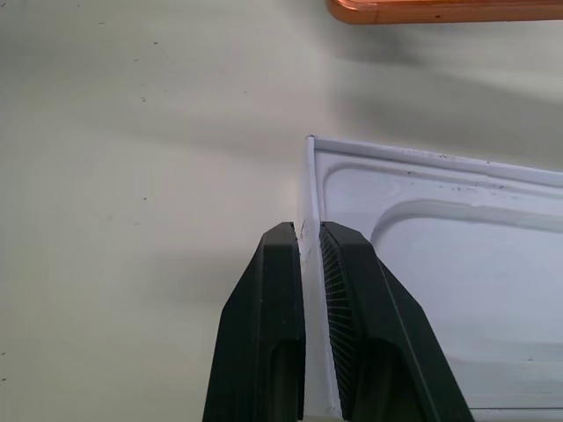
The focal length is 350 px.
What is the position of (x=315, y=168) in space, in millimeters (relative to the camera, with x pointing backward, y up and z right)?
(-120, 15, 13)

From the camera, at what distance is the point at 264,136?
0.154 metres

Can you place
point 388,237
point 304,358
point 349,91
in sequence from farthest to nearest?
point 349,91, point 388,237, point 304,358

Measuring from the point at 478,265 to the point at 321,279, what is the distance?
0.067 m

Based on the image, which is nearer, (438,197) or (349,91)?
(438,197)

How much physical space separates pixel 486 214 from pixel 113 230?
0.137m

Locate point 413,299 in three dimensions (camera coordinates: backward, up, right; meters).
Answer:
(-0.066, -0.017, 0.026)

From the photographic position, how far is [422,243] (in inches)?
4.83

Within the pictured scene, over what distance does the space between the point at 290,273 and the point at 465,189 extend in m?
0.093

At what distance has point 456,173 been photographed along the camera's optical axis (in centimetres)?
12.9

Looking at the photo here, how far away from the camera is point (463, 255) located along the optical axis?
0.123 m

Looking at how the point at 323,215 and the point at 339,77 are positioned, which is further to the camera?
the point at 339,77

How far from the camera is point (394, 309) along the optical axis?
0.064 meters

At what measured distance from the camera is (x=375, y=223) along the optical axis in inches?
4.61

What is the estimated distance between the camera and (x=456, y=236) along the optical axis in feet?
0.415

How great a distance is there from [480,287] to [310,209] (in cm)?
6.6

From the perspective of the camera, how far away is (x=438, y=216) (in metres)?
0.128

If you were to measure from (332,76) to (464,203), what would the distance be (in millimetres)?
103

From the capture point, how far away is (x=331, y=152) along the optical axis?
126 mm

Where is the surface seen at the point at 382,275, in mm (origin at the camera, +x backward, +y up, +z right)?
(-69, -13, 21)

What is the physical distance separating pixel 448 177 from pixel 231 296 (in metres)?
0.099

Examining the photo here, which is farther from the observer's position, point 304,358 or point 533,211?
point 533,211

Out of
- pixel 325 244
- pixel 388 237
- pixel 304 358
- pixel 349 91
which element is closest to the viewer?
pixel 304 358
